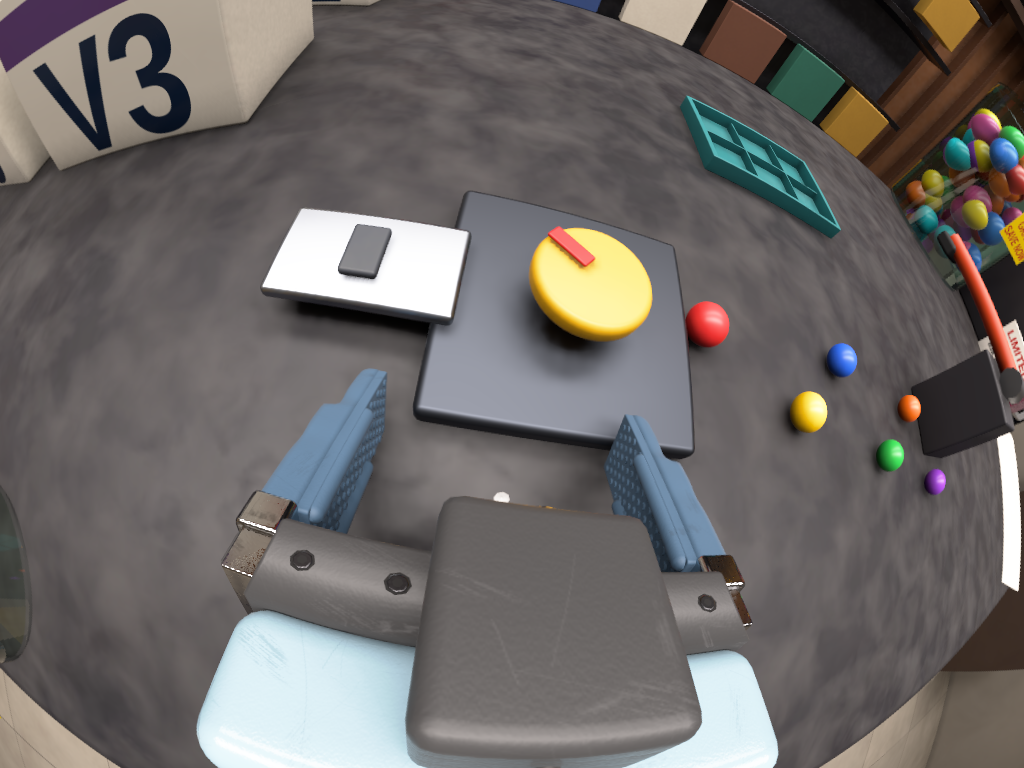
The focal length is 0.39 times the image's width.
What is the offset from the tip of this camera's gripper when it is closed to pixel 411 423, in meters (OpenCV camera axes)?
(-0.038, 0.001, 0.005)

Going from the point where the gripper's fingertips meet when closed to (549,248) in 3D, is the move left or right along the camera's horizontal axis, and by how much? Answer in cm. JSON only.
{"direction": "right", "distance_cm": 2.0}

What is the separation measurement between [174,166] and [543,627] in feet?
1.122

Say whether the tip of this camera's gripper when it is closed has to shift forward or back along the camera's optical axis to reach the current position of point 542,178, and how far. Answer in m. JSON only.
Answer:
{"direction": "forward", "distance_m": 0.077}

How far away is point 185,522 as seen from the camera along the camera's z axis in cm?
12.4

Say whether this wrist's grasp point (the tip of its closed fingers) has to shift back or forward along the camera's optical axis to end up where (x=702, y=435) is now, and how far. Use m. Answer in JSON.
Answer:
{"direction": "forward", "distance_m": 0.034}

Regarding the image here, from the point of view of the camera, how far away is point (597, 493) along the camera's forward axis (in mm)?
169

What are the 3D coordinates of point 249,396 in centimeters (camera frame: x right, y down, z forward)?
(-11.6, 0.6, 15.0)

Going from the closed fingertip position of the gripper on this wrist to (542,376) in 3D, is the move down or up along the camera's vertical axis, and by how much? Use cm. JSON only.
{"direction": "up", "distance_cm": 1.9}

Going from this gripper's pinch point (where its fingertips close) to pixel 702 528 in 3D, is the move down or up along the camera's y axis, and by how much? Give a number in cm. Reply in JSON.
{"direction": "down", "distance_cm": 2.6}

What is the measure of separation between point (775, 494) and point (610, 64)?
463 millimetres

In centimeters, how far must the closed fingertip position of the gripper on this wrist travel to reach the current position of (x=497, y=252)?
8.5

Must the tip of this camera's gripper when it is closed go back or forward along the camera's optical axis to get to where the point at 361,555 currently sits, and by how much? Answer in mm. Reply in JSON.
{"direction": "back", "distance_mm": 94}

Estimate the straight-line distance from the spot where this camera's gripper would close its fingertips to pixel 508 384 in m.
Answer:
0.016

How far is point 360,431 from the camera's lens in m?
0.113

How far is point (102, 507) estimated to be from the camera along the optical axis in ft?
0.365

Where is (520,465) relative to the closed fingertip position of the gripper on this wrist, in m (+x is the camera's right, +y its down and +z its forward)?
(0.007, 0.019, 0.009)

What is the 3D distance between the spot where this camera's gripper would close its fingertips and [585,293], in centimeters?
6.2

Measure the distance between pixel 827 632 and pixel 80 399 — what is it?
463mm

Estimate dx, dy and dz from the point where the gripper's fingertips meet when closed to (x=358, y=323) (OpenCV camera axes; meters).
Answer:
(-0.067, -0.043, 0.016)
